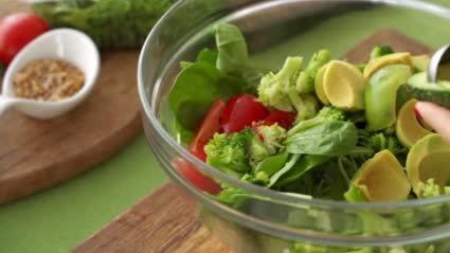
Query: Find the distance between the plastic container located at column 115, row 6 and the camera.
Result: 107.1 cm
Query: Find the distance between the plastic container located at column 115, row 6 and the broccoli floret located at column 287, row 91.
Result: 26.1 cm
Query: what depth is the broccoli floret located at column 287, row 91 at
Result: 86.8 cm
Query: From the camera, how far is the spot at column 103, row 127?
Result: 100.2 cm
